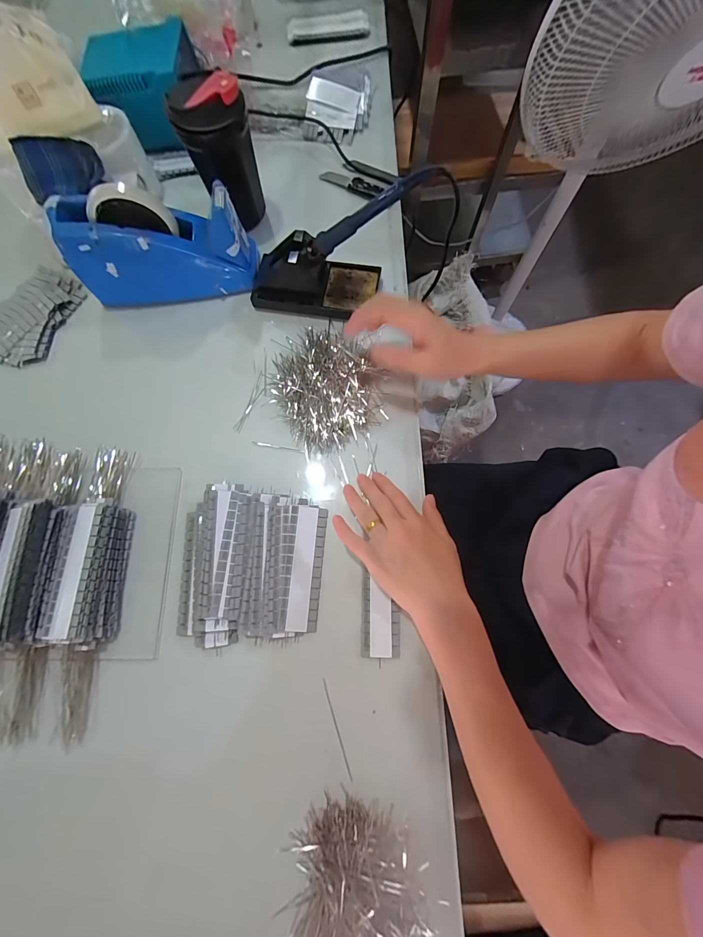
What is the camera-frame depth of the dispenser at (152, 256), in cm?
42.6
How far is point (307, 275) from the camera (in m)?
0.398
